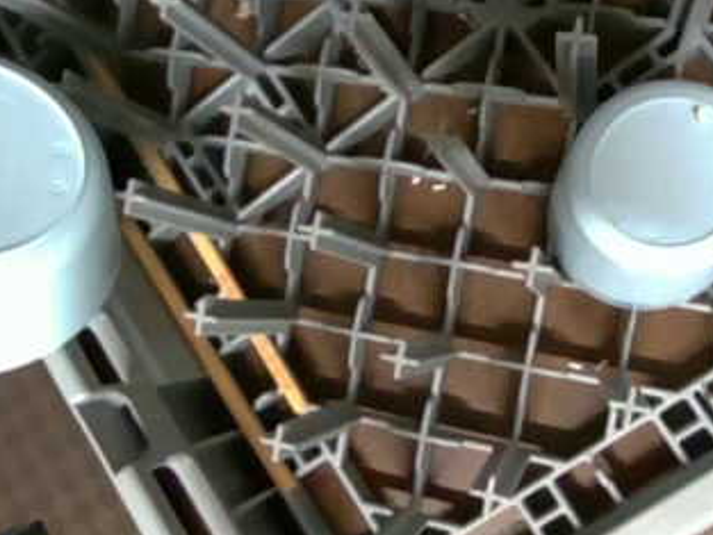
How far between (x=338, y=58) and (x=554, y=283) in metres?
0.142

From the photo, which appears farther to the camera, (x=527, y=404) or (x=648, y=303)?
(x=527, y=404)

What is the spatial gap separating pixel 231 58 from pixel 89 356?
14.0 cm

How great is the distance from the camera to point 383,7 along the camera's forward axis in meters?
0.342

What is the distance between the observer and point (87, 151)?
0.269 metres

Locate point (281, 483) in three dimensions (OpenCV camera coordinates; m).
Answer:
(-0.033, 0.097, 0.329)

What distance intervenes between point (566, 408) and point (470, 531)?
70 mm

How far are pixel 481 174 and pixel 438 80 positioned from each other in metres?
0.059

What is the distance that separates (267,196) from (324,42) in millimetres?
75

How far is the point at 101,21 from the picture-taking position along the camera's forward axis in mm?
387

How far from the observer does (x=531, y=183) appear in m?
0.313

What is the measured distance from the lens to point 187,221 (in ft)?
1.037

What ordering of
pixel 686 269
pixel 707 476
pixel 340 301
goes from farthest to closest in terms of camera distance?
1. pixel 340 301
2. pixel 707 476
3. pixel 686 269

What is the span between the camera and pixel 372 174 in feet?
1.123

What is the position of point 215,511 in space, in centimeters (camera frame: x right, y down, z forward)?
(-5.4, 9.5, 28.7)

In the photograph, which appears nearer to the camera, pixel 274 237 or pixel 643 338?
pixel 643 338

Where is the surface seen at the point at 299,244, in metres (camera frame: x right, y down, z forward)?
(-0.025, -0.010, 0.341)

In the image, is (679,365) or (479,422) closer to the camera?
(679,365)

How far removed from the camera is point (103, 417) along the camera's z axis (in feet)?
0.909

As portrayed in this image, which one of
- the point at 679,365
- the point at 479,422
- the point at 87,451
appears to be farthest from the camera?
the point at 87,451

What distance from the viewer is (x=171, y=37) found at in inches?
14.75

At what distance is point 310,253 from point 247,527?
125mm

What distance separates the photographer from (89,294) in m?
0.274
